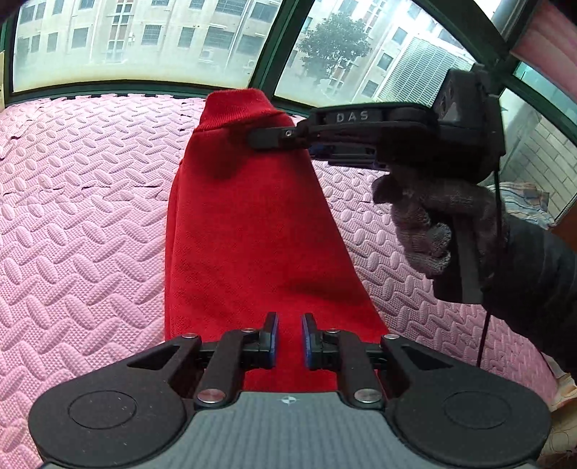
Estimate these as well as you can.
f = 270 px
depth order the tree seen at (334,47) vs the point at (280,127) - farther - the tree seen at (334,47)
the point at (239,223) distance to camera - 192 millimeters
more distant of the point at (212,220) / the point at (343,69) - the point at (343,69)
nearer the camera, the point at (265,208) or the point at (496,127) - the point at (496,127)
camera-to-point at (269,341) distance - 105 millimeters
